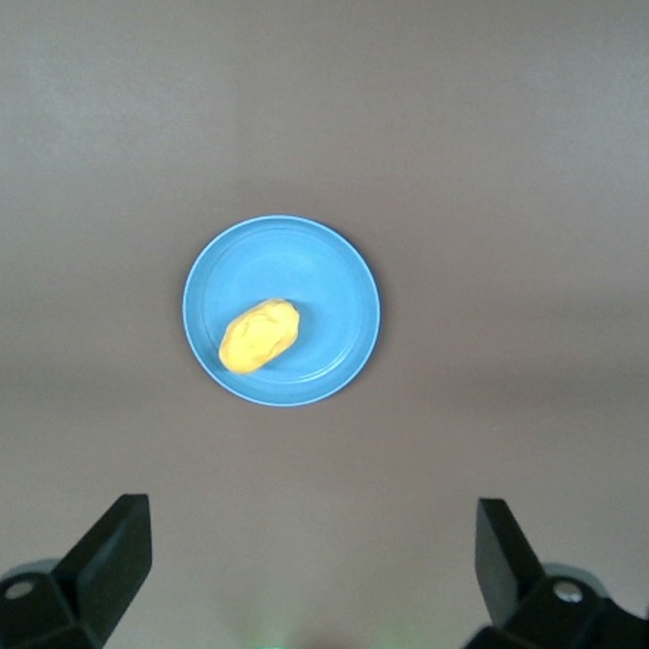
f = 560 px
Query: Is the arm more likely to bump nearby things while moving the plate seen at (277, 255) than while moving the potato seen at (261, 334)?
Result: yes
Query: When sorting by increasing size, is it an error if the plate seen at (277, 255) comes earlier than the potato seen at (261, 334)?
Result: yes
